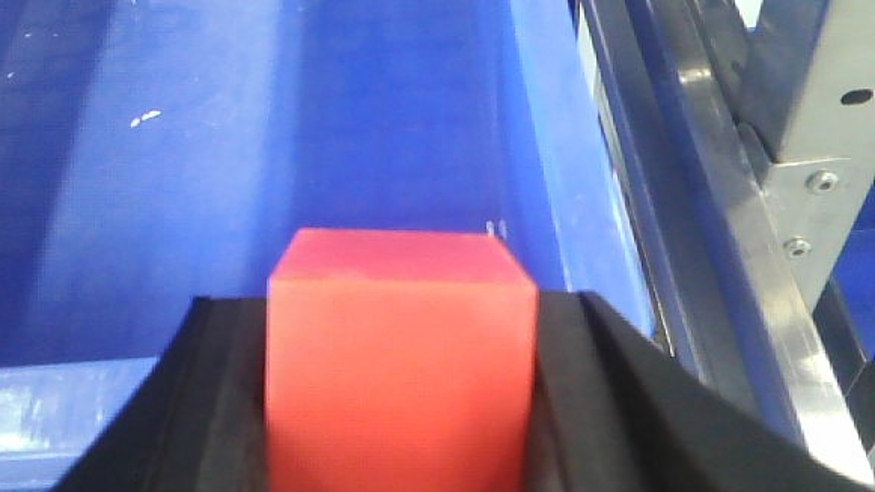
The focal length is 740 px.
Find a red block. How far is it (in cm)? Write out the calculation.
Pixel: (401, 334)
Edge pixels: (267, 379), (532, 379)
Size in pixels = 532 − 267 = 265 px
Real size ≈ 3.3 cm
Depth = focal length × real size / size in pixels = 740 × 3.3 / 265 = 9.2 cm
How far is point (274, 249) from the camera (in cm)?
38.7
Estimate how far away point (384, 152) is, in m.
0.417
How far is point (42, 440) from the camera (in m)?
0.169
